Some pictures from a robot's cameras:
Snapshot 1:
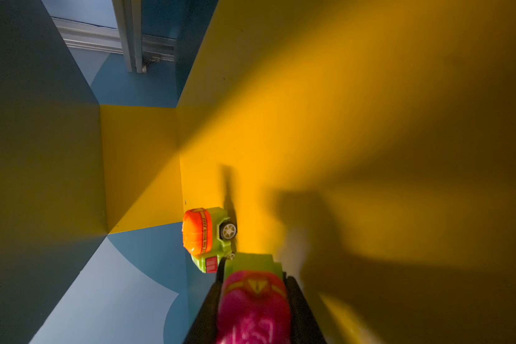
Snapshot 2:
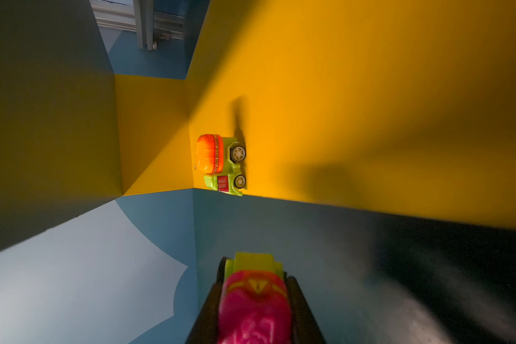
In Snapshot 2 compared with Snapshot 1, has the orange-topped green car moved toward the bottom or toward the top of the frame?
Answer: toward the top
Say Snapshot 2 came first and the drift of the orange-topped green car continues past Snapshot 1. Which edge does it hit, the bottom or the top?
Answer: the bottom
